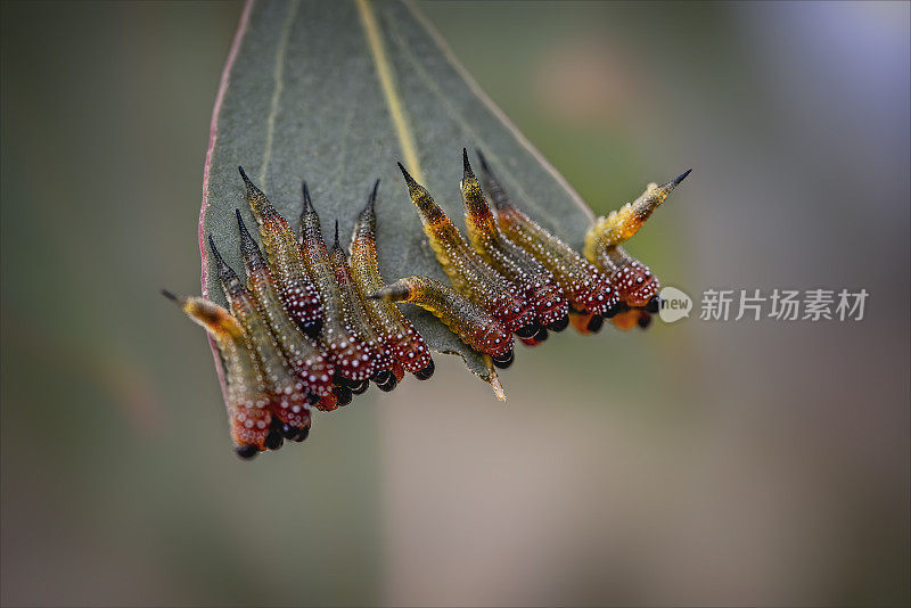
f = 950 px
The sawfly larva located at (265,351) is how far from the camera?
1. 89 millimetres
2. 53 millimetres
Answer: 1. 89 millimetres
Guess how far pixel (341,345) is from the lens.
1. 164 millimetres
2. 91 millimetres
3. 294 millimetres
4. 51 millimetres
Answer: 2. 91 millimetres
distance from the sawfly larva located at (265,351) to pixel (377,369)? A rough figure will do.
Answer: 11 millimetres
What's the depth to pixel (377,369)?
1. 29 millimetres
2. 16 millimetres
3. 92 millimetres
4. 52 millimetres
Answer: 3. 92 millimetres
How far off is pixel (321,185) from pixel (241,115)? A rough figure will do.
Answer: 11 millimetres
